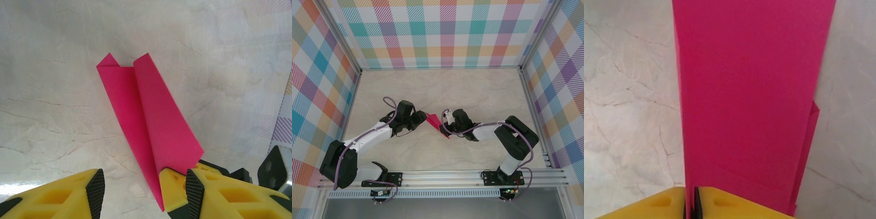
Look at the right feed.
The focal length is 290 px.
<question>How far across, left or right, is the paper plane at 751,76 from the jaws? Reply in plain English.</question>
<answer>To be in line with the paper plane at 751,76, the fingertips should slide 2.8 centimetres right.</answer>
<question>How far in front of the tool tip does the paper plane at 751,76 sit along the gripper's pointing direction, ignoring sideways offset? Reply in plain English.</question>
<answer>Projected onto the approach axis, the distance from the fingertips to the paper plane at 751,76 comes to 5.9 centimetres.</answer>
